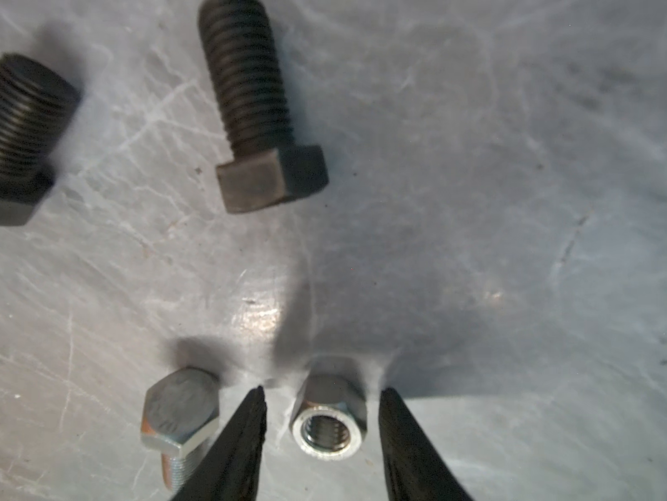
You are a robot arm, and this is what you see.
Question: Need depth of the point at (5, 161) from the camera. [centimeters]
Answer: 6.9cm

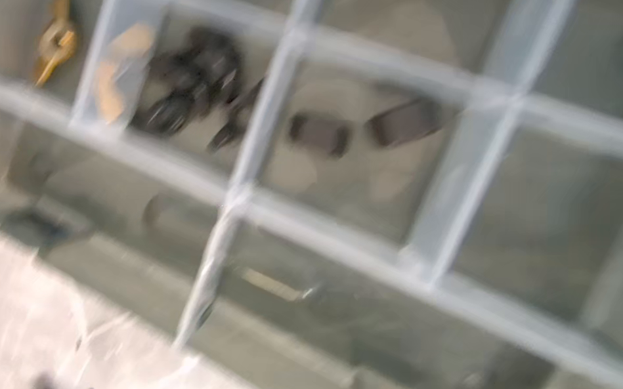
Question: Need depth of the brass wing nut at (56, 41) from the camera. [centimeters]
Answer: 20.5cm

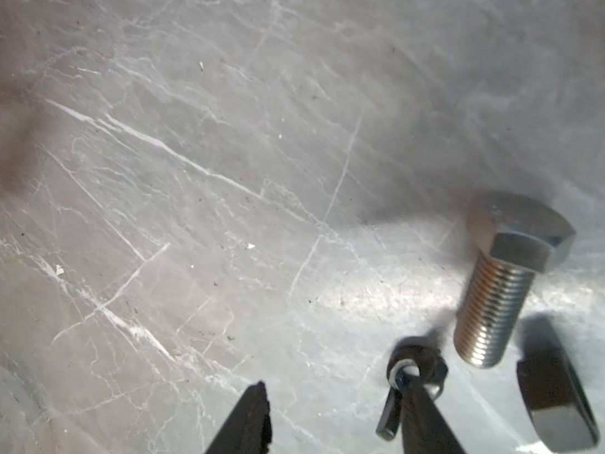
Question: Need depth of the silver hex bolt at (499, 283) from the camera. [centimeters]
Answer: 10.2cm

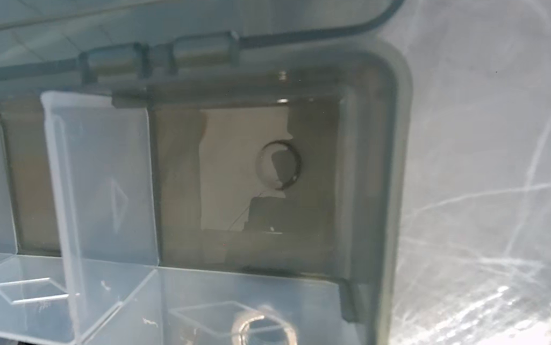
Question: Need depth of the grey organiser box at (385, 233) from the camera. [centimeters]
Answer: 8.3cm

